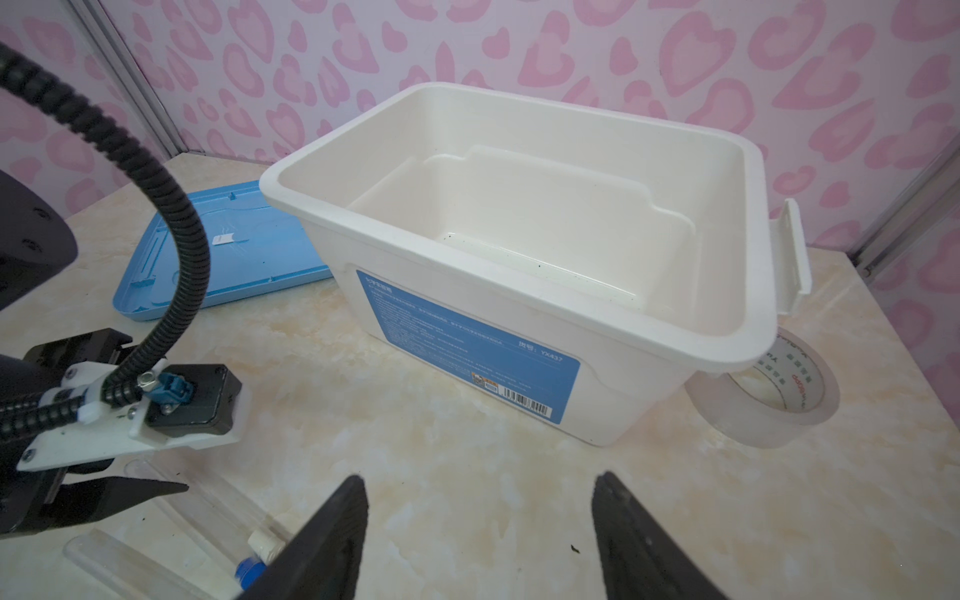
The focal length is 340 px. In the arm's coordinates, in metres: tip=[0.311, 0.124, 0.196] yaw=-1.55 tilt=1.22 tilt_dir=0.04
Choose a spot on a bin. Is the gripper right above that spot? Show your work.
Bin: pixel (468, 333)
Going straight down, the gripper lands at: (483, 580)
Error right in the picture ≈ -0.007 m
Error up in the picture ≈ 0.125 m
Picture right, in the arm's axes = (cos(yaw), sin(yaw)) = (cos(-1.55), sin(-1.55)) = (0.021, -1.000)
Picture up, in the arm's axes = (-sin(yaw), cos(yaw)) = (1.000, 0.021)
Move = error right × picture right + error up × picture up = -0.007 × (0.021, -1.000) + 0.125 × (1.000, 0.021) = (0.125, 0.010) m
Goal = tip + move = (0.311, 0.124) + (0.125, 0.010) = (0.436, 0.134) m
Length of the move = √(0.125² + 0.010²) = 0.125 m
Lined up (within 0.02 m)? 0.125 ≥ 0.02, so no
